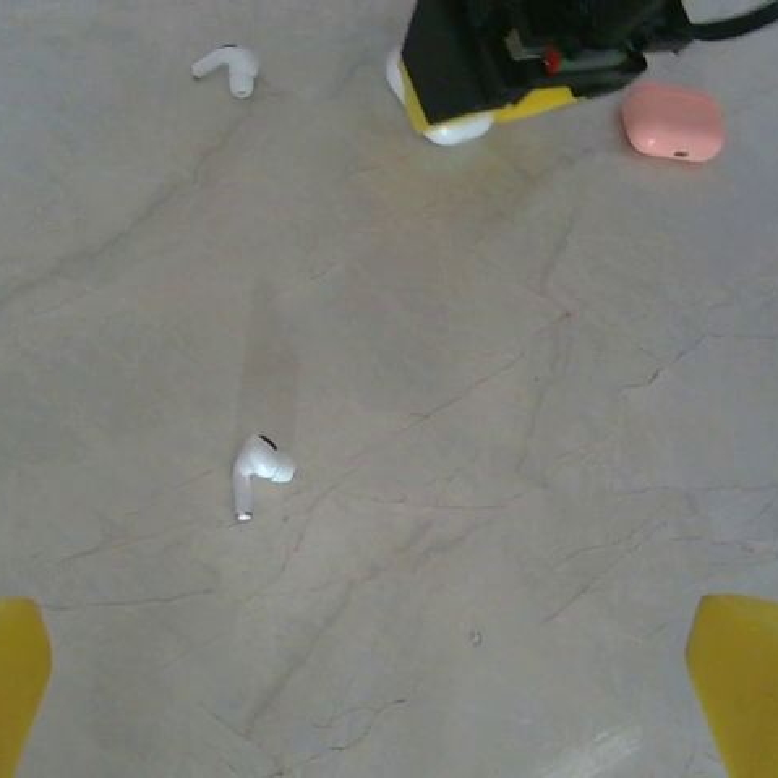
- How long is the coral charging case @ (671, 122) please? I need it in cm. No need to be exact. Just the number.
= 6
- Width of the coral charging case @ (671, 122) please. I need it in cm. No need to be exact. Just the number.
= 4
- what depth is the coral charging case @ (671, 122) at
I need it in cm. No need to be exact. Just the number.
= 36
